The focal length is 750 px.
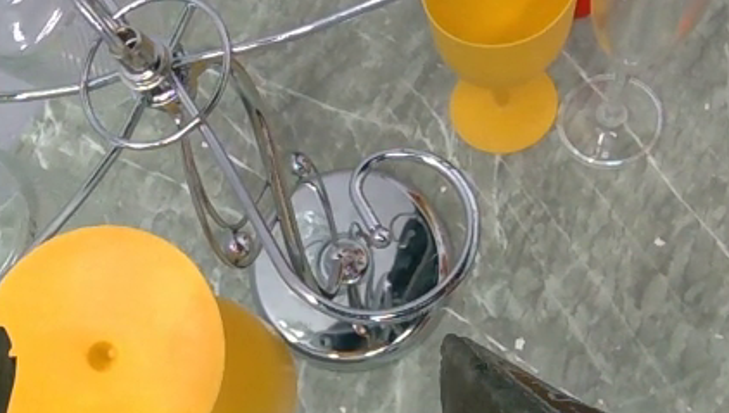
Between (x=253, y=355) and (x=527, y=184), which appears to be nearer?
(x=253, y=355)

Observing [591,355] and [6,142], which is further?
[6,142]

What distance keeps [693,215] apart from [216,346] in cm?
40.9

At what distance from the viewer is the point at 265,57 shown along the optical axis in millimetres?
615

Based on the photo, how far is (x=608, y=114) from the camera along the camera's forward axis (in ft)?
1.802

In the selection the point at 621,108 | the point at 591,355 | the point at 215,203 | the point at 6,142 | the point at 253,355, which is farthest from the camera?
the point at 6,142

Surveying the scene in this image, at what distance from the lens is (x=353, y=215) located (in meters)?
0.549

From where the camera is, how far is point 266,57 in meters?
0.615

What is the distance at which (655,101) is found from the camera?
21.61 inches

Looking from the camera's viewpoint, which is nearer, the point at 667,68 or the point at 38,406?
the point at 38,406

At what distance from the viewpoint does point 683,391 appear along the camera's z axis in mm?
492

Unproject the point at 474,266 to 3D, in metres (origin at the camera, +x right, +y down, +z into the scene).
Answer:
(0.074, 0.043, 0.537)

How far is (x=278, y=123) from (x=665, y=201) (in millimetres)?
282

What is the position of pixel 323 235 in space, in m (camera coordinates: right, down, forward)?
(-0.031, 0.022, 0.552)

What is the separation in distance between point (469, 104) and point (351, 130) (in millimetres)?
88

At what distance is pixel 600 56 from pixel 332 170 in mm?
205

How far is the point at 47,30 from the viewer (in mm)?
305

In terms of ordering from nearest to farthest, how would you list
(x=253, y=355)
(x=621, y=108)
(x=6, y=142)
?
(x=253, y=355), (x=621, y=108), (x=6, y=142)

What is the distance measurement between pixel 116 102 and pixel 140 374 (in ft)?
1.536

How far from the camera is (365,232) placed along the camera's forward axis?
544mm

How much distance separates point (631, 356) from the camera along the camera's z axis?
0.503 meters

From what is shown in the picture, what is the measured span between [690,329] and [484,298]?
0.416ft

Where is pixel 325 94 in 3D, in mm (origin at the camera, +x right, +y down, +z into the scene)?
(-33, -88, 597)
